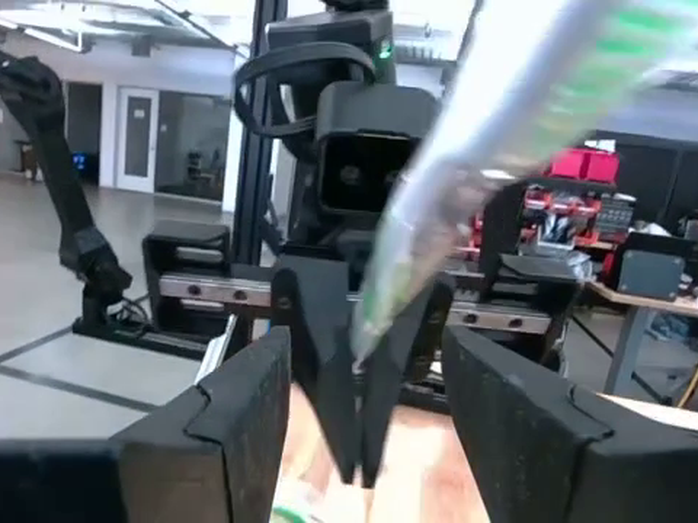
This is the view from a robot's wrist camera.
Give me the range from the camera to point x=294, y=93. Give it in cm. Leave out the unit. 23.3
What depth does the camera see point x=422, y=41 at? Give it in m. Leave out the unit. 4.196
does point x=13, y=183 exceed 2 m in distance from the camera yep
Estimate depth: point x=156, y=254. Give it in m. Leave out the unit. 0.194
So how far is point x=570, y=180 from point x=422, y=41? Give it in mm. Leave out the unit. 2680
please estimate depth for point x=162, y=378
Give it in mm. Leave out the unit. 2205
